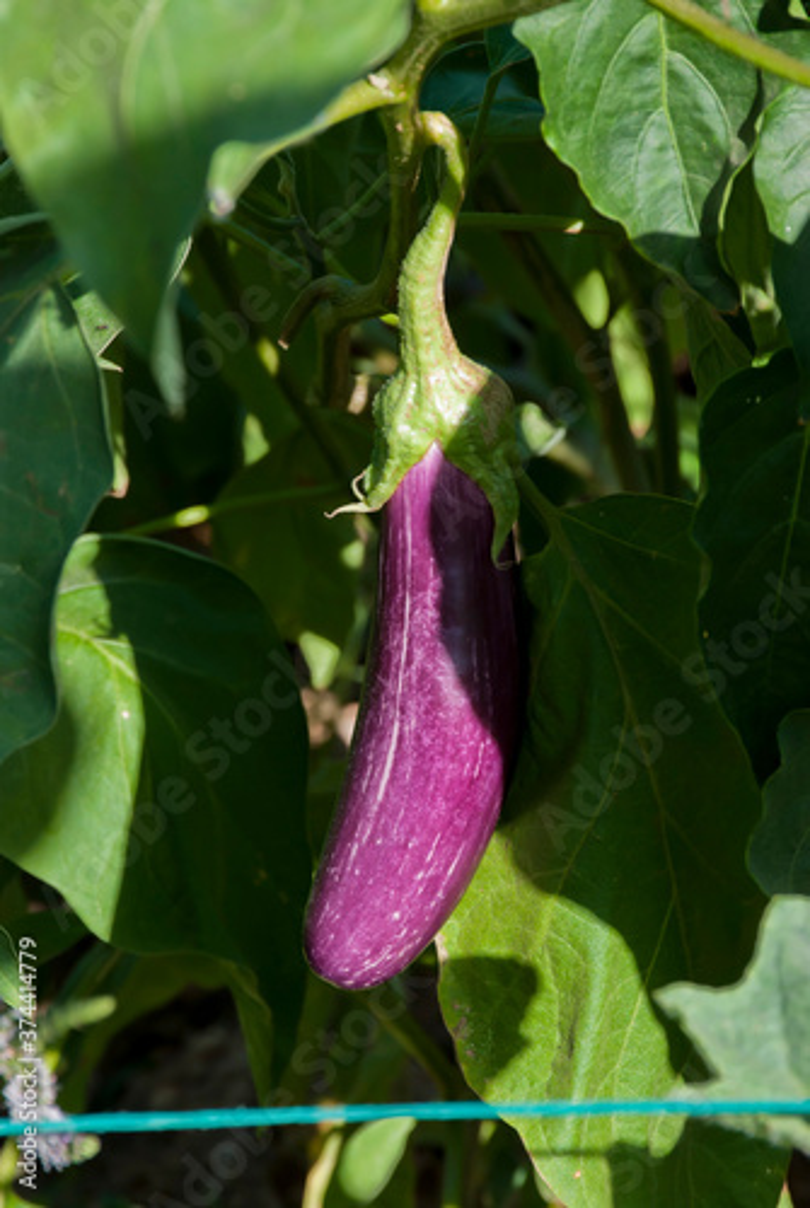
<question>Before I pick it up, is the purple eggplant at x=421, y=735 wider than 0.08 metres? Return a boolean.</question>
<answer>false</answer>
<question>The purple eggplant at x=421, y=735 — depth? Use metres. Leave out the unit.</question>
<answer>0.688</answer>
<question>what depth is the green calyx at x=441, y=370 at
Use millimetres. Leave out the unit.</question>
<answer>682</answer>
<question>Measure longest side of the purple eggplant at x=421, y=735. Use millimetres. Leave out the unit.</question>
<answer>147</answer>
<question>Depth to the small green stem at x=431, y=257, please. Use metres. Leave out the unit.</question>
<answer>0.663</answer>
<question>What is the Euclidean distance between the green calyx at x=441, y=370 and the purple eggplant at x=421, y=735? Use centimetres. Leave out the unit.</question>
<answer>10.4</answer>
